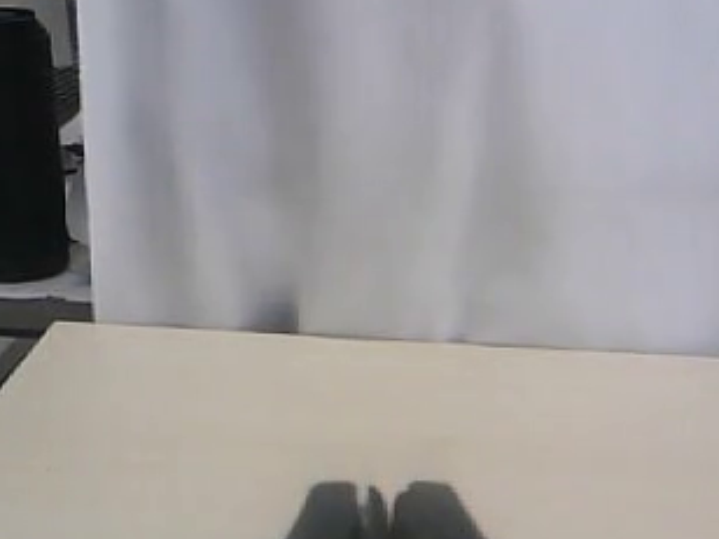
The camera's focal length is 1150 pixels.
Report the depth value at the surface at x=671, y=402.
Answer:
~62.3 cm
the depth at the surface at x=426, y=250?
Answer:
~66.3 cm
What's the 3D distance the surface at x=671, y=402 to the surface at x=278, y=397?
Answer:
~21.4 cm
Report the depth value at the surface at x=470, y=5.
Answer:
~60.4 cm
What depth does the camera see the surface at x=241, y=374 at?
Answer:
~64.0 cm
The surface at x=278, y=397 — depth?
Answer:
~61.5 cm
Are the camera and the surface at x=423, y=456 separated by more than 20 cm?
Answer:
yes
